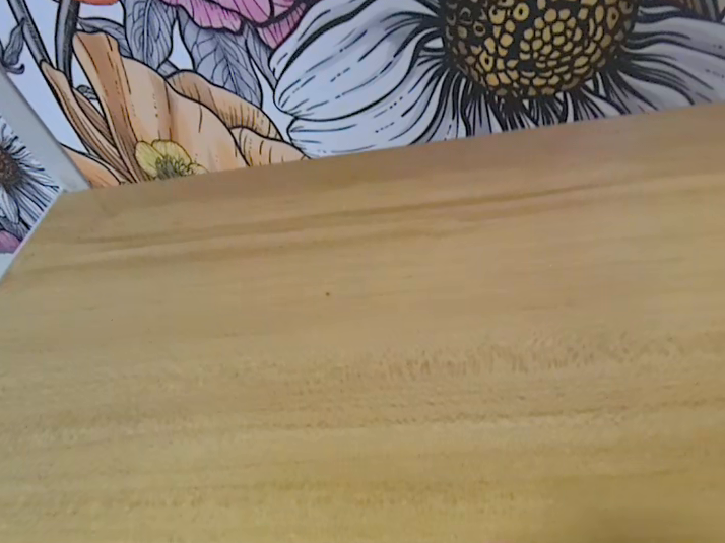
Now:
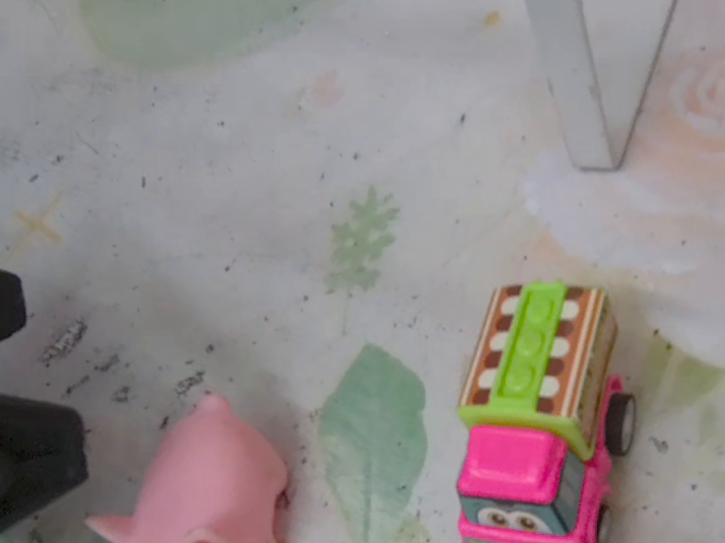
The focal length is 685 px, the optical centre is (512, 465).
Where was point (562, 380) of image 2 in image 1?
out of view
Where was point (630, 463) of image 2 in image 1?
out of view
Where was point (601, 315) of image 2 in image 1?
out of view
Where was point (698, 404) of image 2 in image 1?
out of view
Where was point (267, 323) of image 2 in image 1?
out of view
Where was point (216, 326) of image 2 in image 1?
out of view
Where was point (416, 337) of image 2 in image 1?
out of view
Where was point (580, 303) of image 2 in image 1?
out of view
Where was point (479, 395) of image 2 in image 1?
out of view
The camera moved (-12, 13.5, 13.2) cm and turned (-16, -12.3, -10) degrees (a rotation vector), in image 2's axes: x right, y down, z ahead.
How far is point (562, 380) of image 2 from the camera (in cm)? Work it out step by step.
In image 1: out of view, so can't triangulate
Estimated depth ≈ 12.5 cm
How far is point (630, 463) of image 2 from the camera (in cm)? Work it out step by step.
In image 1: out of view, so can't triangulate
Estimated depth ≈ 15.2 cm
